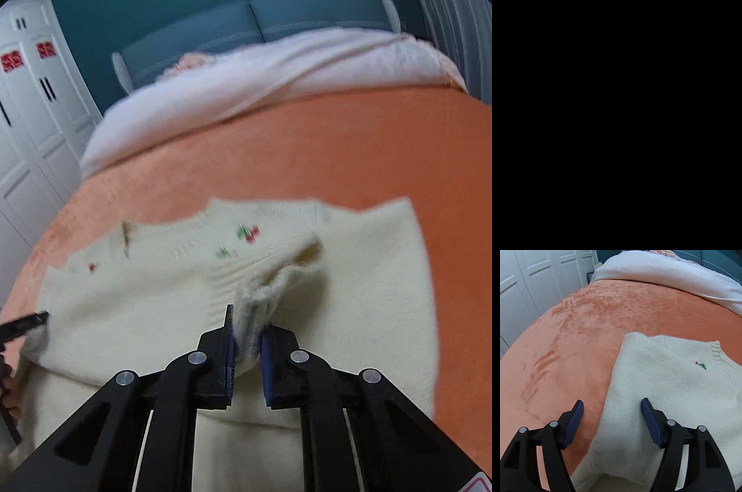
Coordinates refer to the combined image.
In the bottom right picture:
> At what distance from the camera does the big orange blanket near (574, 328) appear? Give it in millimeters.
I'd say 225 millimeters.
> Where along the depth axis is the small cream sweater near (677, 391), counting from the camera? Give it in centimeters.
11.0 centimeters from the camera.
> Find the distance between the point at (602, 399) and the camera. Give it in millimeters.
138 millimeters, roughly.
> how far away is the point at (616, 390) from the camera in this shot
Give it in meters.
0.112 meters, roughly.
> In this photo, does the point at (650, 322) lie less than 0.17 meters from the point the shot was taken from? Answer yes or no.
no
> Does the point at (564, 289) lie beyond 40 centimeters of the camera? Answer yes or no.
yes
